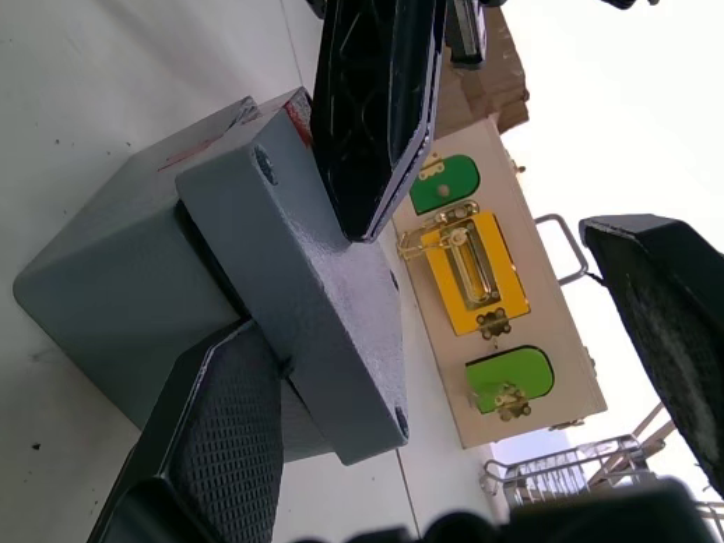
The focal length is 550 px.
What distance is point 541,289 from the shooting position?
0.530 meters

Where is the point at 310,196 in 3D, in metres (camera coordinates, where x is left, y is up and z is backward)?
(0.010, 0.015, -0.109)

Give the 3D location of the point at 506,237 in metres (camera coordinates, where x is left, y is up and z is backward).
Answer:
(-0.140, 0.033, -0.534)

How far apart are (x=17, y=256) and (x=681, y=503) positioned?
0.110 m

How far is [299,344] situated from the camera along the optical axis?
0.100 m

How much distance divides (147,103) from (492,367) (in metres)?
0.423

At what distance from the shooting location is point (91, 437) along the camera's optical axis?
0.106m

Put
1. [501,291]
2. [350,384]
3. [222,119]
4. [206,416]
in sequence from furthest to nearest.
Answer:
[501,291], [222,119], [350,384], [206,416]

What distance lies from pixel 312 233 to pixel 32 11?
3.68 inches

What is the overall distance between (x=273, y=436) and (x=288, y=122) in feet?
0.213

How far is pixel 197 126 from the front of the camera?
5.72 inches

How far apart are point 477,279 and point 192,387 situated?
47.1cm

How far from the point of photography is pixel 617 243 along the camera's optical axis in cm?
8.6

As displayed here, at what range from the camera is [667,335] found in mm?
75

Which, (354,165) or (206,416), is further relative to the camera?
(354,165)

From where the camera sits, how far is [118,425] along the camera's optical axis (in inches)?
4.47

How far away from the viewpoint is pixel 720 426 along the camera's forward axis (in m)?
0.066

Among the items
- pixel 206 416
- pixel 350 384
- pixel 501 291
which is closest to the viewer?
pixel 206 416

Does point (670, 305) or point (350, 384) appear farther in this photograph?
point (350, 384)

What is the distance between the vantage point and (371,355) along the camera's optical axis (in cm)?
10.8

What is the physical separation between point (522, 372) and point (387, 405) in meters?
0.443

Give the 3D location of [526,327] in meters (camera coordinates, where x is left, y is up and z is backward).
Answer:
(-0.156, -0.053, -0.525)
